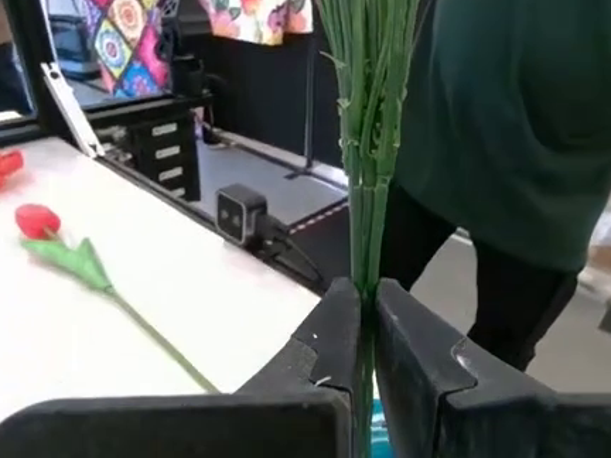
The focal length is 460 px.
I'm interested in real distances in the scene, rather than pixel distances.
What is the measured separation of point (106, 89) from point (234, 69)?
1533 mm

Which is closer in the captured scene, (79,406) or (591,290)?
(79,406)

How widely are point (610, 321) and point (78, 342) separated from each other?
1.616 m

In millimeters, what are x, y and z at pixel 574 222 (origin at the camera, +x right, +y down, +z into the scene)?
(339, -8, 560)

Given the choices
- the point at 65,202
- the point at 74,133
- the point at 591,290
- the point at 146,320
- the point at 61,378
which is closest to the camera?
the point at 61,378

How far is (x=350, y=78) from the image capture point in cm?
9.7

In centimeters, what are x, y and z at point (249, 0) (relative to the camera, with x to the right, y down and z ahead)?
(-29.7, -122.4, 244.2)

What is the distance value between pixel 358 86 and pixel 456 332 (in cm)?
5.4

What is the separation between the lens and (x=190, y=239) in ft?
1.495

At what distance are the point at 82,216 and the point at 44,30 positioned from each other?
0.322 meters

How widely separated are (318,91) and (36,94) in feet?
6.556

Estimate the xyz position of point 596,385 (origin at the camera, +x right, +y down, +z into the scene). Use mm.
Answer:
(800, 430, 1222)

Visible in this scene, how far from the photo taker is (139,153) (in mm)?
798

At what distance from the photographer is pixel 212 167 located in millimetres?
2777

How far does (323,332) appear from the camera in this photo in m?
0.077

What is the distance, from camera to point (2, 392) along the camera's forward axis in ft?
0.969

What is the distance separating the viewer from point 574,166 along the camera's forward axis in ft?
1.663

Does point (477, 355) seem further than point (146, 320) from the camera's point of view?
No

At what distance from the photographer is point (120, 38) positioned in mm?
3207

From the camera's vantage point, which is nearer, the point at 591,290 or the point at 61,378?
the point at 61,378

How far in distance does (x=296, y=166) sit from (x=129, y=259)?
2421 millimetres

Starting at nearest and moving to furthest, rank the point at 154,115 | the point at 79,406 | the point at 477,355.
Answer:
the point at 79,406, the point at 477,355, the point at 154,115

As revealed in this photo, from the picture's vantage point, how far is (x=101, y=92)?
379.3cm
